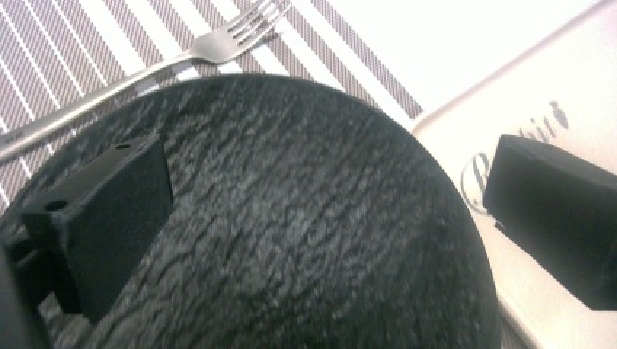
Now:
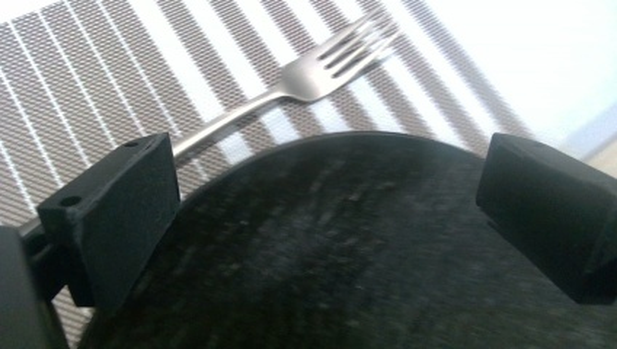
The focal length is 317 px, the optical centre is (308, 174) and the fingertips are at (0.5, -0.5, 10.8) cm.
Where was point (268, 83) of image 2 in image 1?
[184, 47]
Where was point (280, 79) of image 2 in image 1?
[194, 45]
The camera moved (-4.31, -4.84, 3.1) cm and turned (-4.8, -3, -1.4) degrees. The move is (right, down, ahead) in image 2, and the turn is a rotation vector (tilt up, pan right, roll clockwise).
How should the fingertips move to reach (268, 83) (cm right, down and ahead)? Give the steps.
Match in image 1: (184, 47)
Lens distortion: small
With the camera's turn undone = (184, 47) rotated by (4.8, 3, 1.4) degrees = (202, 15)
Disparity in y = 15 − 83 = -68 px
Pixels from centre = 15 − 174 = -159 px
Depth = (focal length × move down − pixels from centre × move ahead) / disparity = (317 × (-4.84) − (-159) × 3.1) / (-68) = (-1534.28 − (-492.9)) / (-68) = -1041.38 / (-68) = 15.3 cm
Right of the camera = (x − centre x) × depth / focal length = (268 − 308) × 15.3 / 317 = -1.9 cm
Down from the camera = (y − centre y) × depth / focal length = (83 − 174) × 15.3 / 317 = -4.4 cm
Offset = (right, down, depth) − fingertips = (-1.9, -4.4, 15.3) − (0.5, -0.5, 10.8) = (-2.4, -3.9, 4.5) cm
Between the fingers? no
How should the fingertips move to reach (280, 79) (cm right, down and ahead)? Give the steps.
Match in image 1: (194, 45)
Lens distortion: small
With the camera's turn undone = (194, 45) rotated by (4.8, 3, 1.4) degrees = (212, 13)
Disparity in x = 212 − 280 = -68 px
Pixels from centre = 212 − 308 = -96 px
Depth = (focal length × move right − pixels from centre × move ahead) / disparity = (317 × (-4.31) − (-96) × 3.1) / (-68) = (-1366.27 − (-297.6)) / (-68) = -1068.67 / (-68) = 15.7 cm
Right of the camera = (x − centre x) × depth / focal length = (280 − 308) × 15.7 / 317 = -1.4 cm
Down from the camera = (y − centre y) × depth / focal length = (79 − 174) × 15.7 / 317 = -4.7 cm
Offset = (right, down, depth) − fingertips = (-1.4, -4.7, 15.7) − (0.5, -0.5, 10.8) = (-1.9, -4.2, 4.9) cm
Between the fingers? no
